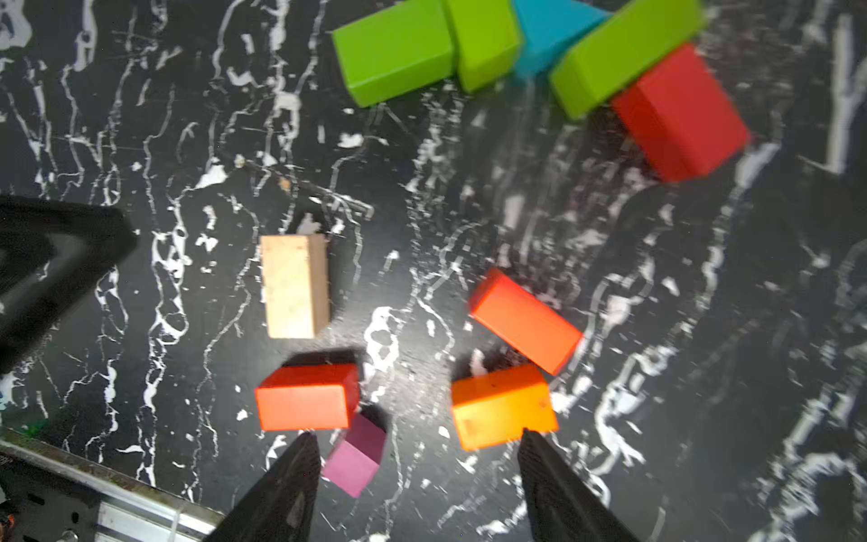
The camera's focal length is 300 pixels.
1. Robot, how far forward along the gripper's axis is the teal triangle located at <549, 32> from your fingertips? Measure in cm. Number only.
12.6
2. Does the end effector have to travel left to line up with the red brick located at <681, 113>? Answer yes or no.
no
3. sideways offset the purple cube located at <353, 453> vs gripper
Measure in cm.
left: 4.5
4. According to the camera on the gripper, do we move up or down to point at the teal triangle located at <549, 32>?
up
5. What lateral and vertical jog brings the TCP onto the line toward the beige brick located at <294, 285>? Measure in cm.
left: 7.7, up: 0.2
6. Which way is the orange brick located at <502, 407> from the gripper, left or right?
right
7. How far away along the pointing direction is the red brick located at <681, 113> from the gripper fingertips? Measure in cm. Number only.
11.2
8. left/right distance from the fingertips to the teal triangle located at <549, 32>
Measure in cm.
right: 6.3
